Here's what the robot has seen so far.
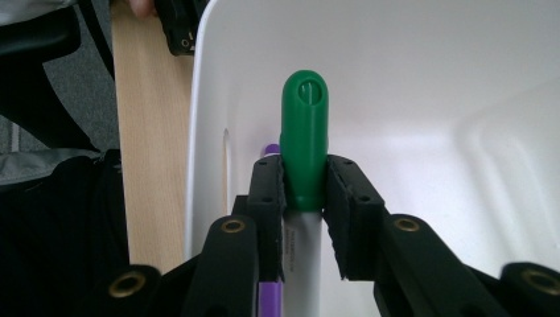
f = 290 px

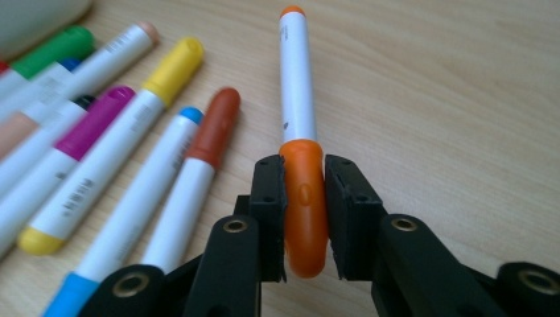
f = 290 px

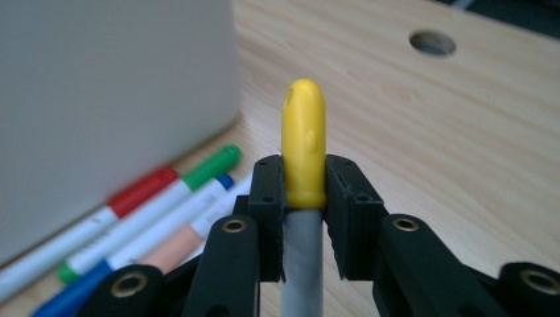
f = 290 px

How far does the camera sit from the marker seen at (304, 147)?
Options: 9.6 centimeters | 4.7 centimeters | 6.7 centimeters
9.6 centimeters
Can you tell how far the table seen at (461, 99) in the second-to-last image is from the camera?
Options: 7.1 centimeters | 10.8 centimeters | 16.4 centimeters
16.4 centimeters
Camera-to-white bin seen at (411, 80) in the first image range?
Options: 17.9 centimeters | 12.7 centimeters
17.9 centimeters
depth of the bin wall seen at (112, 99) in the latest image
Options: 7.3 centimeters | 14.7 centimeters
14.7 centimeters
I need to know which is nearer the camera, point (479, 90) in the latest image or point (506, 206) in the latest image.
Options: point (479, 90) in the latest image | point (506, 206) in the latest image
point (506, 206) in the latest image
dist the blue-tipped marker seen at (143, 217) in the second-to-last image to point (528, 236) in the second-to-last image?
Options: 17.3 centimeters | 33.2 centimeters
17.3 centimeters
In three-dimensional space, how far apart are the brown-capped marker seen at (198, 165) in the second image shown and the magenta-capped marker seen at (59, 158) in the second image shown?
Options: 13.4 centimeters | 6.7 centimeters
6.7 centimeters
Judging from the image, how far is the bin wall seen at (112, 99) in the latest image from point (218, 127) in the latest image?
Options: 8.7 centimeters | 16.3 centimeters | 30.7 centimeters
8.7 centimeters
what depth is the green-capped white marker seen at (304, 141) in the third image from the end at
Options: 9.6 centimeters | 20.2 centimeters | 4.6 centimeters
9.6 centimeters
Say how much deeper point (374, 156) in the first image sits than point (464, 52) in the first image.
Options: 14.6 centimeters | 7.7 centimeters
7.7 centimeters
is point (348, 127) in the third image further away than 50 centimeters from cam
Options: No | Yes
No
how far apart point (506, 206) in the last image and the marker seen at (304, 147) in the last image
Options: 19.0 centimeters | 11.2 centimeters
19.0 centimeters
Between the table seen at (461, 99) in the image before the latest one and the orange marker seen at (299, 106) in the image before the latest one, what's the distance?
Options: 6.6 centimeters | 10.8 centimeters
10.8 centimeters
